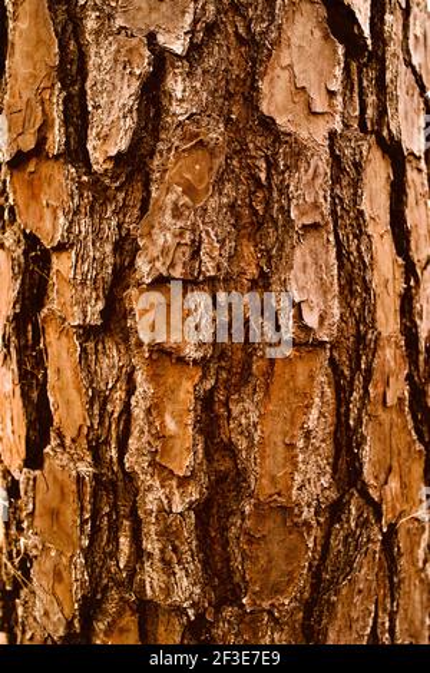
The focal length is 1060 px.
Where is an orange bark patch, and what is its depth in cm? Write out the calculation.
Position in the image: (285, 423)
Edge pixels: (268, 499), (301, 351)
Span in the image = sqrt((301 - 268)**2 + (499 - 351)**2) = 152 px
Real span ~ 8.2 cm
Depth = focal length * real span / span in the image = 1060 * 8.2 / 152 = 57.2 cm
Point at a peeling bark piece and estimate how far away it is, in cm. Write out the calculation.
Position in the image: (383, 241)
Edge pixels: (374, 143), (392, 332)
Span in the image = sqrt((392 - 374)**2 + (332 - 143)**2) = 190 px
Real span ~ 10.7 cm
Depth = focal length * real span / span in the image = 1060 * 10.7 / 190 = 59.7 cm
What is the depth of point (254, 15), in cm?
55.9
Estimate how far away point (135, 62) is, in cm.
55.6
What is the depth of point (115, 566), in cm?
58.3
